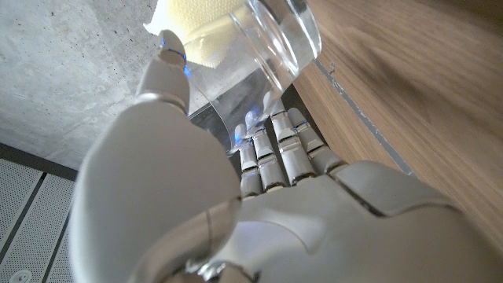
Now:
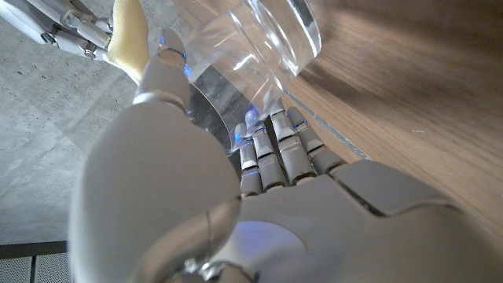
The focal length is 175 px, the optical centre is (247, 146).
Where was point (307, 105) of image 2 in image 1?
[401, 156]
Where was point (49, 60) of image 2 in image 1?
[140, 27]
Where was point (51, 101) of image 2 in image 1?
[130, 62]
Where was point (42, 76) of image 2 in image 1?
[130, 39]
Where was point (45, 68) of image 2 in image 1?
[134, 33]
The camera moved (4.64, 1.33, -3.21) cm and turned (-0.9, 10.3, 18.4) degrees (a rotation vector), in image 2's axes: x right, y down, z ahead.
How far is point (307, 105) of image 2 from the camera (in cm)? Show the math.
In image 1: (401, 156)
Lens distortion: small
Corrected for the turn = (401, 156) rotated by (0.9, -10.3, -18.4) degrees = (349, 114)
Parallax in x = 349 - 307 = 42 px
Pixels from centre = 349 - 247 = 102 px
Depth = (focal length * move right - pixels from centre * move ahead) / parallax = (175 * 4.64 - 102 * (-3.21)) / 42 = (812 - (-327.42)) / 42 = 1139.42 / 42 = 27.1 cm
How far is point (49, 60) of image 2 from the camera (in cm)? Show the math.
In image 1: (140, 27)
Lens distortion: small, but non-square pixels can throw off triangulation
Estimated depth ≈ 64.2 cm
